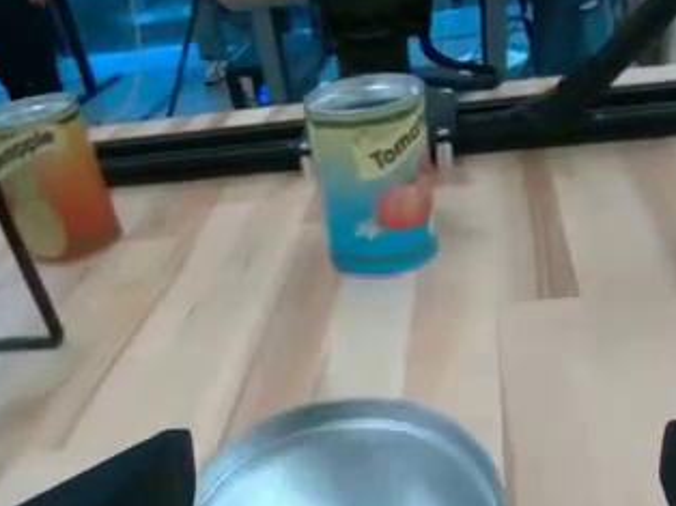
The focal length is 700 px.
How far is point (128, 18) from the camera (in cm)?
395.8
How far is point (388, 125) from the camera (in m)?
0.36
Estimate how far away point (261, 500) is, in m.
0.15
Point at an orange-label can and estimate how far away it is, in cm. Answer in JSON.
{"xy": [33, 132], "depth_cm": 44.0}
